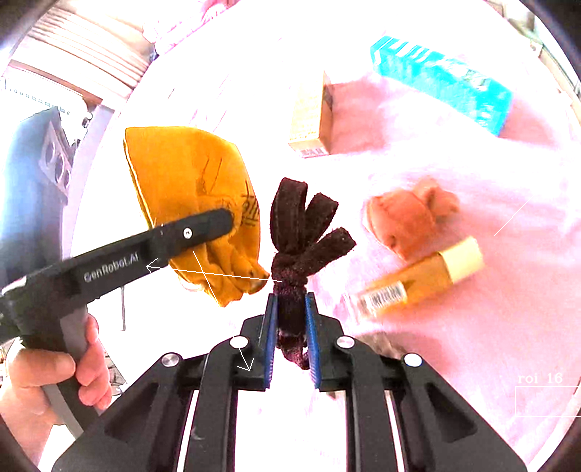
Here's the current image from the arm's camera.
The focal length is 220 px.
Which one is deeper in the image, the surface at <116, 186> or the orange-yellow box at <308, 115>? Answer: The surface at <116, 186>
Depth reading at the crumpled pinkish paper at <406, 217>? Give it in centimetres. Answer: 15.2 centimetres
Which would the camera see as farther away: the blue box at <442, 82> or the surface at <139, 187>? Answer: The blue box at <442, 82>
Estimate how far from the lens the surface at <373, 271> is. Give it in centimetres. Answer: 18.8 centimetres
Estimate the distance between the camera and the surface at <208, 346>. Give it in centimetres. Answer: 26.1 centimetres
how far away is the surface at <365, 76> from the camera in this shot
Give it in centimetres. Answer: 22.2 centimetres
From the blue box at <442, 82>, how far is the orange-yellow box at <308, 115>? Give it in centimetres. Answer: 15.9 centimetres
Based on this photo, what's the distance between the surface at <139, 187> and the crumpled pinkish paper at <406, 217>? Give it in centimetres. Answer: 18.5 centimetres
